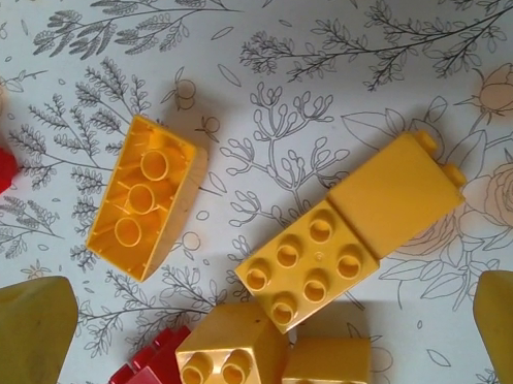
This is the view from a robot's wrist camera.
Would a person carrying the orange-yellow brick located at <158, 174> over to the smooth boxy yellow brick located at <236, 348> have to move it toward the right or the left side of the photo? Right.
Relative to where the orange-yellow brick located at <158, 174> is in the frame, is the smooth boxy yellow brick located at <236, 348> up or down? Down.
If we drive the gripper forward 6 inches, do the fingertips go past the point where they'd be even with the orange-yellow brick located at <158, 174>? Yep.
